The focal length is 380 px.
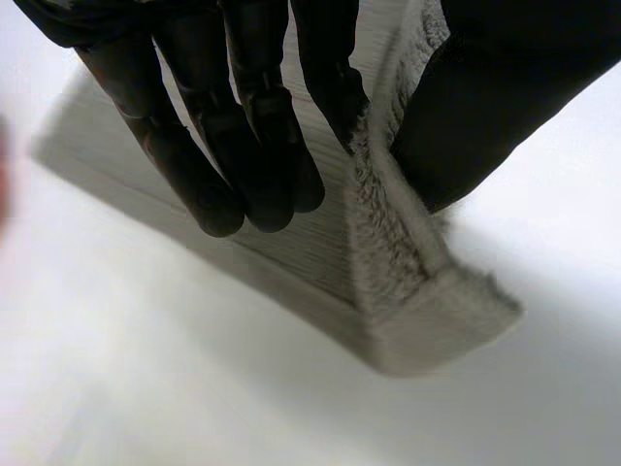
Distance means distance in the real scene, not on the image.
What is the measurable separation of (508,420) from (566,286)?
6.3 cm

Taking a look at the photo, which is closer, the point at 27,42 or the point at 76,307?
the point at 76,307

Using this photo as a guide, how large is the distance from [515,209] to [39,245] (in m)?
0.304

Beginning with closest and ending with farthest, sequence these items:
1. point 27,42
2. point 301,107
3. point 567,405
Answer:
1. point 567,405
2. point 301,107
3. point 27,42

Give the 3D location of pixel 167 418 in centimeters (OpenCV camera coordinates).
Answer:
(-7.6, 9.6, 19.9)

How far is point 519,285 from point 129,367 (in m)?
0.207

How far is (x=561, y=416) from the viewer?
156 millimetres

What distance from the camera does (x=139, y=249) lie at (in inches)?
9.13

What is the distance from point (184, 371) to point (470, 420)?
14.2 cm

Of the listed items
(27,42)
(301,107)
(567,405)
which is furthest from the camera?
(27,42)

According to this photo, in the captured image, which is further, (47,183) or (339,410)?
(47,183)

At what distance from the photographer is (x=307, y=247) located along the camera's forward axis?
0.202 metres

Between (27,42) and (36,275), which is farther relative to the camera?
(27,42)

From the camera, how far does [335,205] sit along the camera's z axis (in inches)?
8.06

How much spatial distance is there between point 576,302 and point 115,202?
0.264 meters

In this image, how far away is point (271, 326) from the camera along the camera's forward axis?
0.644ft

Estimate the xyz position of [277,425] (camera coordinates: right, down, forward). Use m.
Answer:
(-0.017, 0.092, 0.184)

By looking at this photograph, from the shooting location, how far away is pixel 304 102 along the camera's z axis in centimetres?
22.2

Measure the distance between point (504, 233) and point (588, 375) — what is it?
6.7 cm

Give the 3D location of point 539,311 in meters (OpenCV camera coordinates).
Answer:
(0.101, 0.033, 0.167)

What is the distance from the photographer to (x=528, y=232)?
17.5 cm

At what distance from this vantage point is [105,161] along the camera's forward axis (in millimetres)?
263

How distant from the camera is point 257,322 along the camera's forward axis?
198 millimetres
